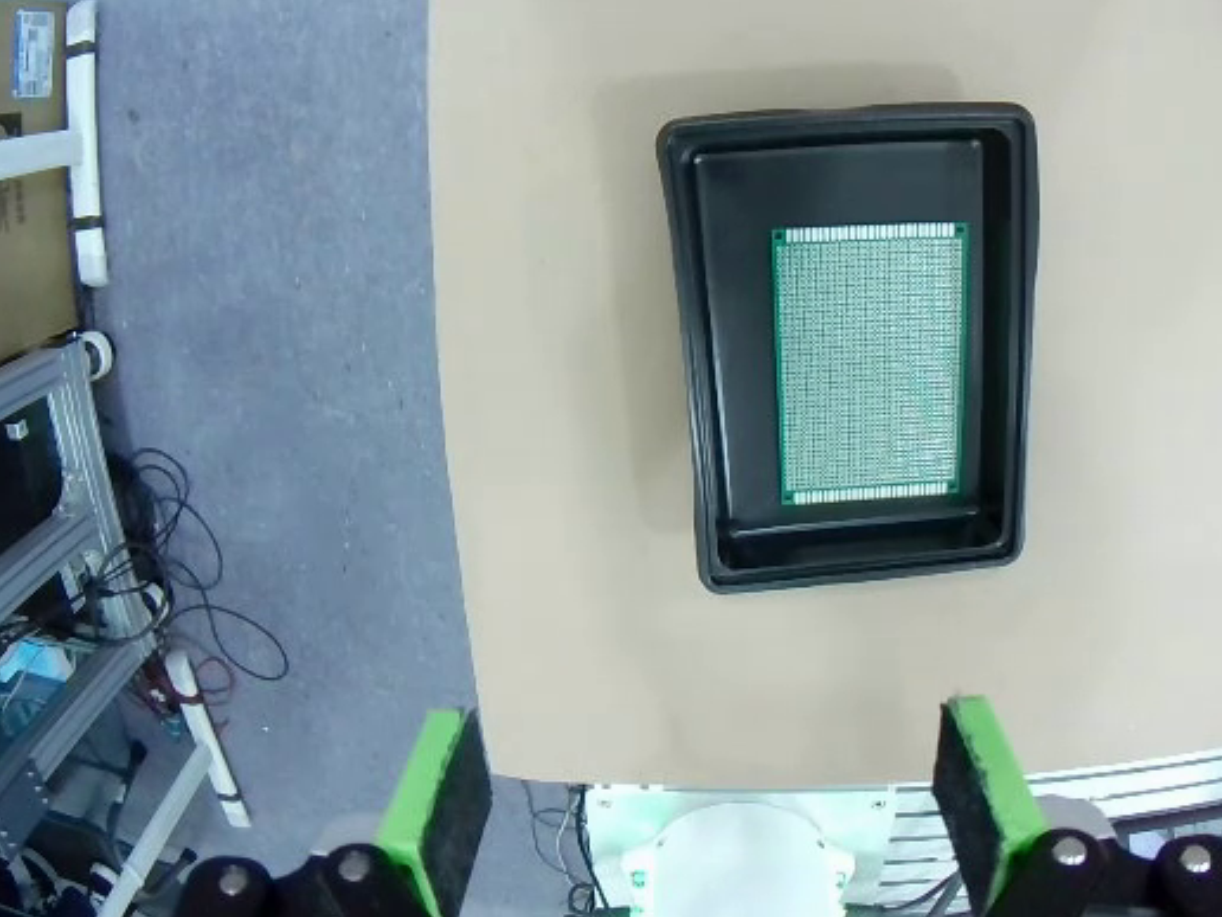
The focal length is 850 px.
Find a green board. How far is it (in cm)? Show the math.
Pixel: (870, 299)
Endpoints: (778, 366), (965, 360)
Apparent size = √((965 - 778)² + (366 - 360)²) = 187 px
Actual size ≈ 8.0 cm
Depth = focal length · actual size / apparent size = 850 · 8.0 / 187 = 36.4 cm
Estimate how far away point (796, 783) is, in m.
0.44
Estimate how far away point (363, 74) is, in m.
1.09
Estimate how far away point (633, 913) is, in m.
0.62
